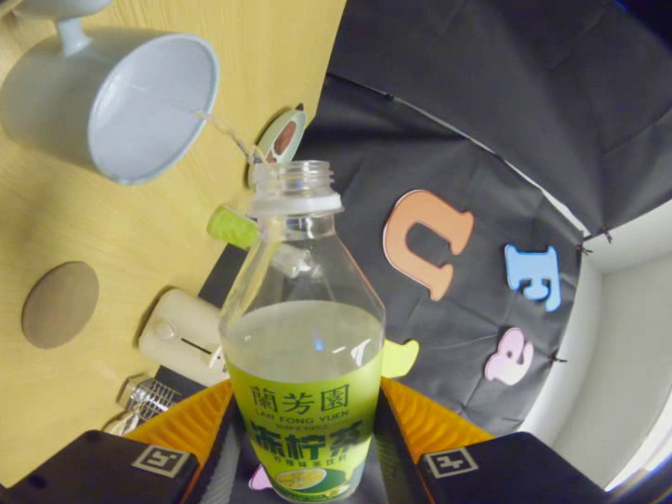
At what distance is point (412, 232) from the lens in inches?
33.10

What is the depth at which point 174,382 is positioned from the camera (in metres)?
0.604

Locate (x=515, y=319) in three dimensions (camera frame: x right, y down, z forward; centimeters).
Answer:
(66.0, 27.2, 92.2)

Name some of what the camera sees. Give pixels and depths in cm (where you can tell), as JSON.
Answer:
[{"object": "pale blue cup", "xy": [109, 100]}, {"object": "round brown coaster", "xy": [59, 304], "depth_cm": 18.3}, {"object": "white wall", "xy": [657, 328]}, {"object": "clear bottle", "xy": [304, 328]}]

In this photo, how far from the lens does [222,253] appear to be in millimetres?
708

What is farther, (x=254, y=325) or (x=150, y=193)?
(x=150, y=193)

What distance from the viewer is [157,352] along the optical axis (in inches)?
15.48

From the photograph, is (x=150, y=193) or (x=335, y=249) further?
(x=150, y=193)

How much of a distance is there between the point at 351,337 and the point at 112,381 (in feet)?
1.649

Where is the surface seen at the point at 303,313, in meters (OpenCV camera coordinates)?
(-0.011, 0.024, 0.098)

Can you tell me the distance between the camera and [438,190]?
34.86 inches

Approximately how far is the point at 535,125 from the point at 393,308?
2.773 feet

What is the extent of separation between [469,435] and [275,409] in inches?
2.97

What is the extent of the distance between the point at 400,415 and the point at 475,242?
916 mm

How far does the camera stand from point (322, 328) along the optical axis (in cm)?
9.7

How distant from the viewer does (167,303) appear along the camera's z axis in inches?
16.04

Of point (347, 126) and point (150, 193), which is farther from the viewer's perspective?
point (347, 126)

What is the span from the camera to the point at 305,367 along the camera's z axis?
93 mm
